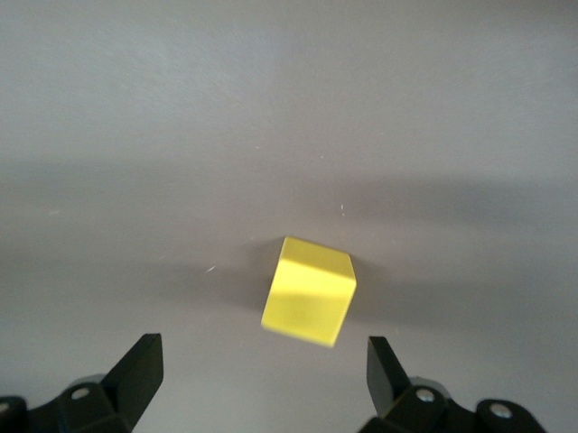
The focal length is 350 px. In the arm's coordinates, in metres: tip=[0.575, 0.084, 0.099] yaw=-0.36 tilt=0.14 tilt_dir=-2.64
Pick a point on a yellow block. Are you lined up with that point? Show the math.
Yellow block: pixel (309, 291)
Spot straight below the gripper: (281, 292)
Gap right in the image ≈ 0.018 m
Gap up in the image ≈ 0.001 m
Image right, in the arm's axes = (cos(yaw), sin(yaw)) = (cos(-0.36), sin(-0.36)) = (0.936, -0.352)
Image up, in the arm's axes = (-sin(yaw), cos(yaw)) = (0.352, 0.936)
Move = gap right · image right + gap up · image up = 0.018 · (0.936, -0.352) + 0.001 · (0.352, 0.936) = (0.017, -0.005) m
Target = tip + move = (0.575, 0.084) + (0.017, -0.005) = (0.592, 0.079) m
Distance to move = √(0.017² + (-0.005)²) = 0.018 m
Lined up (within 0.02 m)? 0.018 < 0.02, so yes
